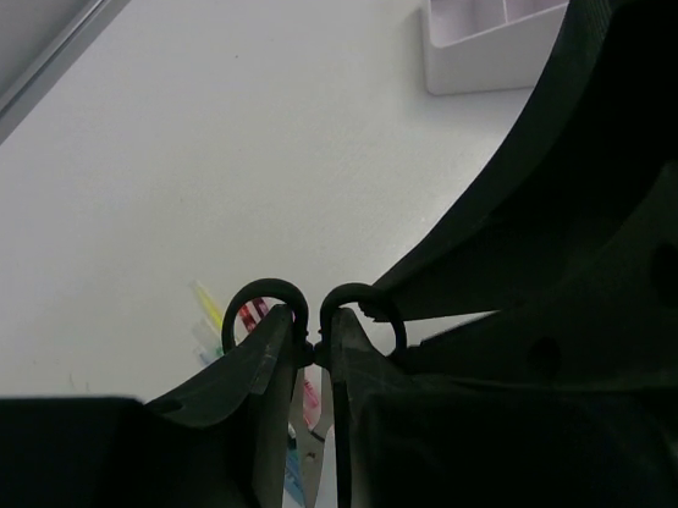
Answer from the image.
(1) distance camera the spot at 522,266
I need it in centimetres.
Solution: 12.6
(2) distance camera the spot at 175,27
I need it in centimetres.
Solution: 44.7
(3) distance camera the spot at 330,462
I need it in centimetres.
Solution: 36.2
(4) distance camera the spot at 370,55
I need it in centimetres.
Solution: 42.0
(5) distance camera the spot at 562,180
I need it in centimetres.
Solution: 9.7
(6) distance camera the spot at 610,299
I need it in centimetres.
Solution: 7.0
